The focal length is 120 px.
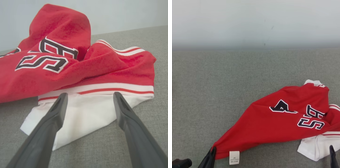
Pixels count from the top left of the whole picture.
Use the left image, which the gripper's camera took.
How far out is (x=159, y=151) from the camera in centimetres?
5.2

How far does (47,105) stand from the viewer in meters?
0.171

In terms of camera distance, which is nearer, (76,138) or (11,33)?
(76,138)

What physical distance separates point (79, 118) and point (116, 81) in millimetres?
75

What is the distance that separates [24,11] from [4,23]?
12.3 centimetres

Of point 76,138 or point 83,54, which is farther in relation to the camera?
point 83,54

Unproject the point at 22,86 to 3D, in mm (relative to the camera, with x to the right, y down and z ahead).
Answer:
(-79, 3, 156)

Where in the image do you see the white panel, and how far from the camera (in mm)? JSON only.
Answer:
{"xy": [85, 114], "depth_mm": 151}

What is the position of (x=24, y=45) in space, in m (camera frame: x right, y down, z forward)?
(-0.106, -0.069, 0.220)

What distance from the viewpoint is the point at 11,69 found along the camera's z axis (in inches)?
7.01

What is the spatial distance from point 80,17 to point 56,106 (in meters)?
0.168

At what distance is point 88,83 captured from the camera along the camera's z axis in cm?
17.0

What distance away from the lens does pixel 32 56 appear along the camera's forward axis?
167 millimetres

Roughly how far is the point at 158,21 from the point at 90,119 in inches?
23.36

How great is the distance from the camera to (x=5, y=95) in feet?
0.520

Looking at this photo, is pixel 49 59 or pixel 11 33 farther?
pixel 11 33

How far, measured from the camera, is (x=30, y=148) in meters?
0.061

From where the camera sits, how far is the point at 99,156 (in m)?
0.115
